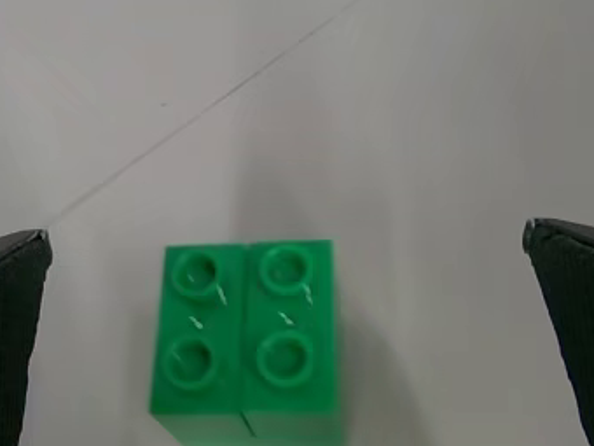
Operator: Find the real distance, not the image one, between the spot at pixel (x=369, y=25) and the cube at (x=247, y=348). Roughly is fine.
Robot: 5 inches
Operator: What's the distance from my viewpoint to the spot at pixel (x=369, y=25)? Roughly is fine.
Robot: 8 inches
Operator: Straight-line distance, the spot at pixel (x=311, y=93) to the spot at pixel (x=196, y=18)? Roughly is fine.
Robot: 2 inches
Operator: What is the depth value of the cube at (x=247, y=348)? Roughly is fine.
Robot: 5 inches
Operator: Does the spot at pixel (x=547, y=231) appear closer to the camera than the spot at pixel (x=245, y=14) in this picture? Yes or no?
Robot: yes
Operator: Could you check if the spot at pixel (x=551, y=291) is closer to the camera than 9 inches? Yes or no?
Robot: yes
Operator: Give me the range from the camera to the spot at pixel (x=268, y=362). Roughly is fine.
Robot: 5 inches
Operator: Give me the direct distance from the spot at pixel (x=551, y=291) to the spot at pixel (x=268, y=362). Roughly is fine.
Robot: 2 inches
